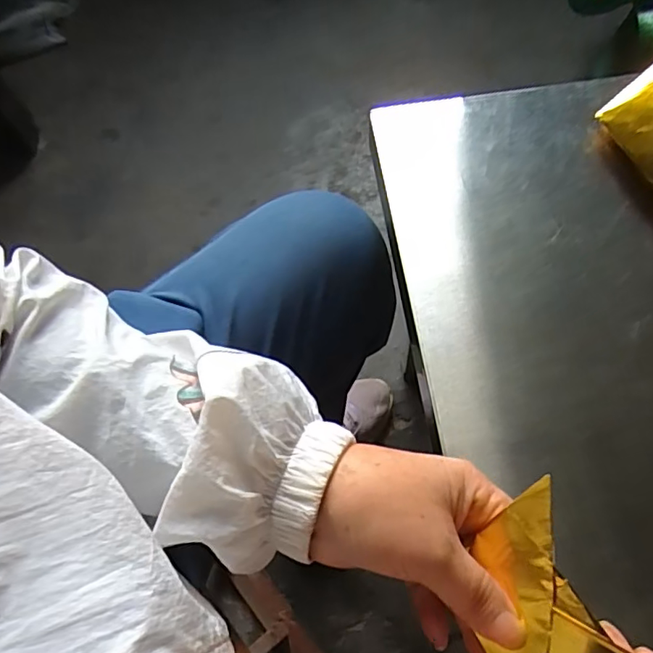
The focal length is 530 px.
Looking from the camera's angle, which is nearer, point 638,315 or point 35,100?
point 638,315

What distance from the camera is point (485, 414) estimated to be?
0.308m

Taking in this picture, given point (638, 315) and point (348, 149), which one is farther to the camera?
point (348, 149)

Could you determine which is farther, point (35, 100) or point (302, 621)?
point (35, 100)

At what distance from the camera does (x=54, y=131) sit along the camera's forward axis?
3.938 feet

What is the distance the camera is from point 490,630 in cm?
21.1

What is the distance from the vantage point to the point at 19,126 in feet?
3.614

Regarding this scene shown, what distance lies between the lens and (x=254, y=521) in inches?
8.57

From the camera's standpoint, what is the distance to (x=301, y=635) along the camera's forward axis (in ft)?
2.123

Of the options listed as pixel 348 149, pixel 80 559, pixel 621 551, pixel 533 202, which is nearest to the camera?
pixel 80 559

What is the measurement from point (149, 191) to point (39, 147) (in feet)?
0.932

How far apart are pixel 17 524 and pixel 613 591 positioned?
275mm

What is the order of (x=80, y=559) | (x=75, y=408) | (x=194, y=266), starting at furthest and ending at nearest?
(x=194, y=266), (x=75, y=408), (x=80, y=559)

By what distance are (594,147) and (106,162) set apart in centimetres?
102.8

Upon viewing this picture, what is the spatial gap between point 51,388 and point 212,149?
3.143 ft

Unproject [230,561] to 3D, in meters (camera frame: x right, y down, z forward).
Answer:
(-0.040, 0.100, 0.223)

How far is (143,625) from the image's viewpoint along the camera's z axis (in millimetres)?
167

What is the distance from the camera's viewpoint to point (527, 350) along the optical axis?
0.321 m

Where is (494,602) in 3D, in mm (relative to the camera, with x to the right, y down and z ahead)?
(71, 116, 212)

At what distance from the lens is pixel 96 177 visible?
3.770 feet

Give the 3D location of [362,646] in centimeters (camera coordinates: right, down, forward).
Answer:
(4.6, 41.1, 65.9)

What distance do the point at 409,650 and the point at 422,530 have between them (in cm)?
54.9

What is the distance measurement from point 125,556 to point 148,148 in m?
1.093
